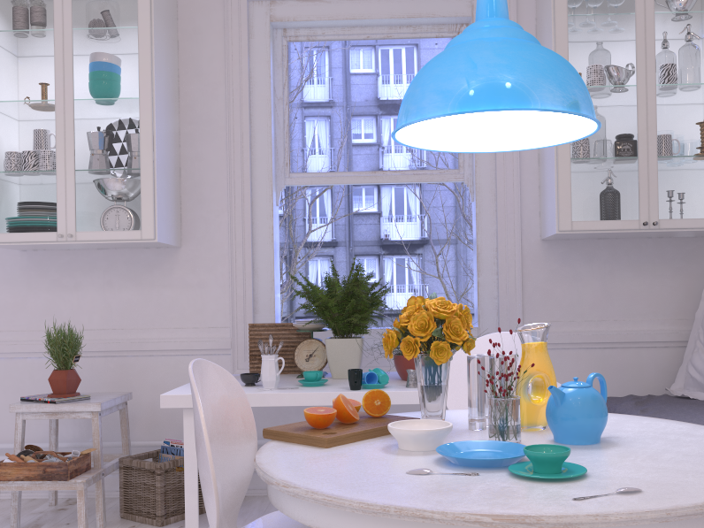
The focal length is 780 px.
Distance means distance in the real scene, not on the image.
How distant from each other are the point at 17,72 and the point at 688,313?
133 inches

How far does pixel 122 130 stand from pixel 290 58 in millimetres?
1001

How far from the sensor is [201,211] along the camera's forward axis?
3.98m

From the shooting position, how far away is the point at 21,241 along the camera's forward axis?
3.62 metres

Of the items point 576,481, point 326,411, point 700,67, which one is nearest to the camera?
point 576,481

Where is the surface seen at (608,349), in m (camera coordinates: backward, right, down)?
(-3.83, 1.27, 0.42)

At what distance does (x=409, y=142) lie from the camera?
232 cm

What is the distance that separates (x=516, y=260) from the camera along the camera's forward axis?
3864mm

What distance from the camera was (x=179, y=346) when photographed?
12.9 feet

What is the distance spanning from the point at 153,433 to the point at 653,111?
2.83 meters

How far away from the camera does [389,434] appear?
1.92m

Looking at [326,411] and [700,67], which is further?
[700,67]

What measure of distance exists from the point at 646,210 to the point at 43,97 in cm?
276

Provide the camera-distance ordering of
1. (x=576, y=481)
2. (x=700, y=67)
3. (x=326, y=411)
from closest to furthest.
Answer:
(x=576, y=481)
(x=326, y=411)
(x=700, y=67)

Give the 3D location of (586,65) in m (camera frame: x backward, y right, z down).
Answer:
(-3.50, 1.05, -0.88)

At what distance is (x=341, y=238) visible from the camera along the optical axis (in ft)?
23.9

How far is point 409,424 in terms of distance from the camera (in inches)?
71.4

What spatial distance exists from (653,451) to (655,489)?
338mm

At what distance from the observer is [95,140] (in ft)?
11.9

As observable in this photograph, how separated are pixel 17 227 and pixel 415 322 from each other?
2384 mm

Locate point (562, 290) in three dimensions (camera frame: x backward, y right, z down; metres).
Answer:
(-3.85, 1.05, 0.13)

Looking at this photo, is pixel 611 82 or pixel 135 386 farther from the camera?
pixel 135 386

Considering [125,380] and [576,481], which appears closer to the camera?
[576,481]
